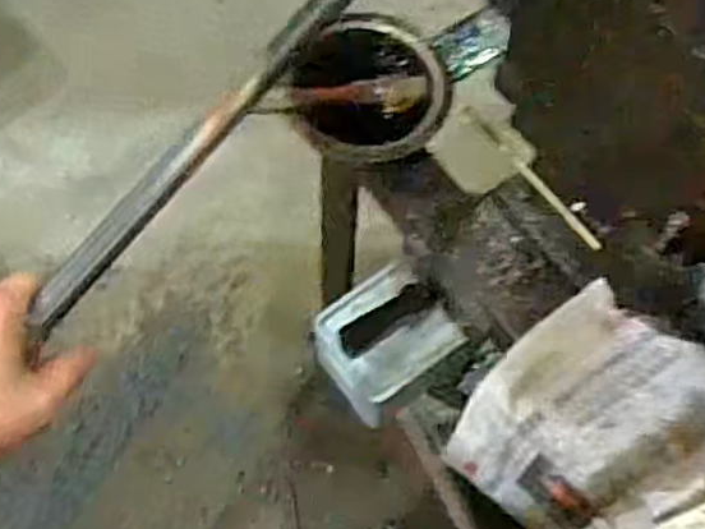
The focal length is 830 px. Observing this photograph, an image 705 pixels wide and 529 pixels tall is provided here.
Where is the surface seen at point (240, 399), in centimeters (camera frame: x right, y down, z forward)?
(-18.7, 22.4, 136.8)

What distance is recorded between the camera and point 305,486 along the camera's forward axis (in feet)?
4.073

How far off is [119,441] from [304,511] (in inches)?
12.16

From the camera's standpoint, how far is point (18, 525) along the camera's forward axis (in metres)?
1.183

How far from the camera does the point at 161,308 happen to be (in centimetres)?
136.9

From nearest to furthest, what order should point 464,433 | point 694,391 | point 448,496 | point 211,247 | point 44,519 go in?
point 694,391 < point 464,433 < point 448,496 < point 44,519 < point 211,247

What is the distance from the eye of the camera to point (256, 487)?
1249 mm

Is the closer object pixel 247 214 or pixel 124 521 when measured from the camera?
pixel 124 521

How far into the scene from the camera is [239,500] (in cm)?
124.8

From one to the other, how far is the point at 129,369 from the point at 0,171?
1.510ft

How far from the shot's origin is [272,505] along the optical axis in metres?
1.238

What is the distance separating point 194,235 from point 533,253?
889mm

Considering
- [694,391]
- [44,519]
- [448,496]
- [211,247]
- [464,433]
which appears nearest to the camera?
[694,391]

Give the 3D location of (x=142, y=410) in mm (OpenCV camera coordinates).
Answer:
(-333, 231, 1296)

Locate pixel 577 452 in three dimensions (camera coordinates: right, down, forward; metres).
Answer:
(0.162, 0.136, 0.601)

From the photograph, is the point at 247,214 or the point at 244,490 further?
the point at 247,214

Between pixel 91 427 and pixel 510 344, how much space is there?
0.868 meters

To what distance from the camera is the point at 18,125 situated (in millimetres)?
1492

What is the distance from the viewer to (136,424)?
4.224 feet

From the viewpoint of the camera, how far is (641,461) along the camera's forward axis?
22.18 inches

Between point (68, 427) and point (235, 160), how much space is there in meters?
0.523

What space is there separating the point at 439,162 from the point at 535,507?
1.089 ft

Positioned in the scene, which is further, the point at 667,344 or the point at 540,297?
the point at 540,297
